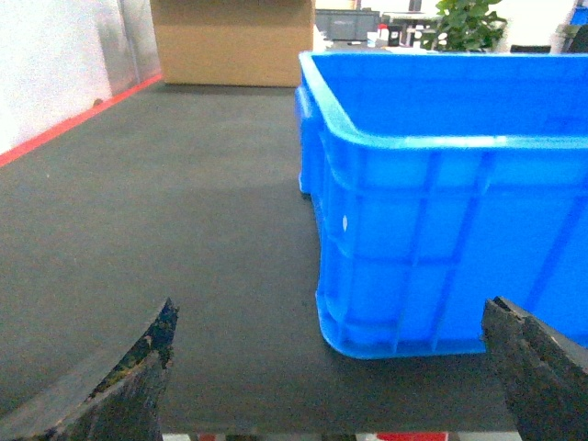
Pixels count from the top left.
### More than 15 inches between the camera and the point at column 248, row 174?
yes

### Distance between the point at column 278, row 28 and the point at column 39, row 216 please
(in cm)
around 81.3 centimeters

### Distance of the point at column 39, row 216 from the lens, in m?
around 0.442 meters

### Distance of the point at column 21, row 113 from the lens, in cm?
around 68.0 centimeters

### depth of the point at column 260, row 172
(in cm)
around 56.2 centimeters

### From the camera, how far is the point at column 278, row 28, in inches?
around 39.6 inches

